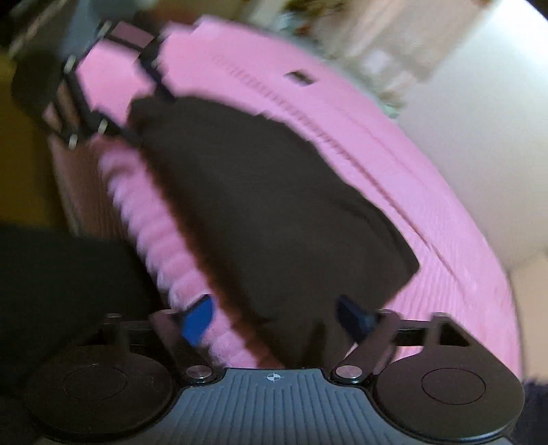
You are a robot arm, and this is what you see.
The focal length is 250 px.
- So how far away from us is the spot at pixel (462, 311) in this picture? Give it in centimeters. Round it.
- 41 cm
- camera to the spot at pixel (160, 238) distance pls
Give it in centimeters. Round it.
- 20 cm
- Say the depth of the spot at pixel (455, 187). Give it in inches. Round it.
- 41 in
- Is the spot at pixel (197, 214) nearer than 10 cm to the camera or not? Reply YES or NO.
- NO
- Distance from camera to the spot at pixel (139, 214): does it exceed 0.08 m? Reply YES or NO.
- YES
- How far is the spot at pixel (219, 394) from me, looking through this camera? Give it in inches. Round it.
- 2 in
